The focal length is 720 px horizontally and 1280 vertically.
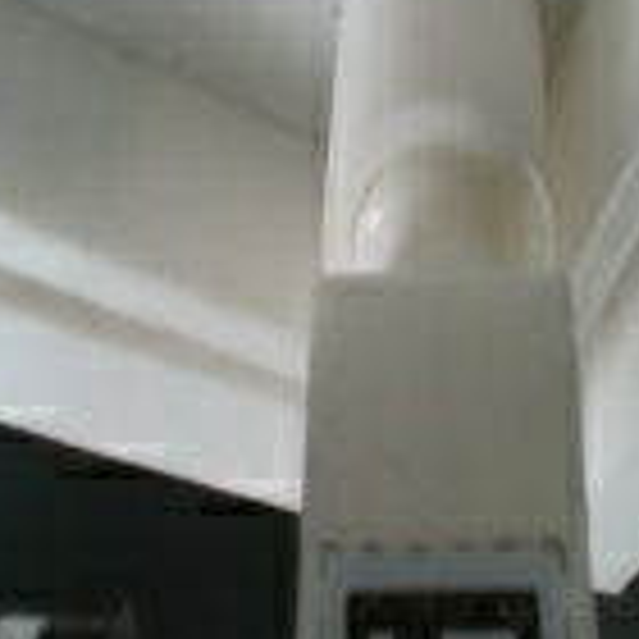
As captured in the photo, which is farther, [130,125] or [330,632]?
[130,125]

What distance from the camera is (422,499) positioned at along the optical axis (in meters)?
0.077

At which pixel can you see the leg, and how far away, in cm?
(454,472), 7.7 cm

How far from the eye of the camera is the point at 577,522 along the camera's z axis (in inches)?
2.96

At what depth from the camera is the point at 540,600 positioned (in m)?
0.073

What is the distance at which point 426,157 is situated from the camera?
0.093m

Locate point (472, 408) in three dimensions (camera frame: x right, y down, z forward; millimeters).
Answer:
(17, 6, 79)

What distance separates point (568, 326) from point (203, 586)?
6.32 inches

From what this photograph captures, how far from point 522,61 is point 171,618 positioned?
0.170 meters

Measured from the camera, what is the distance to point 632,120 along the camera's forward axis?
9.4 cm

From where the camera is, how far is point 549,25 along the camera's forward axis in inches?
4.48

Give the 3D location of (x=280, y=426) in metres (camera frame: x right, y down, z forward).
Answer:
(-0.007, 0.011, 0.127)

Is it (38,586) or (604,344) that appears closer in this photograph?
(604,344)

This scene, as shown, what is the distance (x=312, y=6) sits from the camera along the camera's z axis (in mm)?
119

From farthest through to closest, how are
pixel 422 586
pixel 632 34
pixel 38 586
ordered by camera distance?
1. pixel 38 586
2. pixel 632 34
3. pixel 422 586

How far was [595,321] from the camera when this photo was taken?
0.109 metres
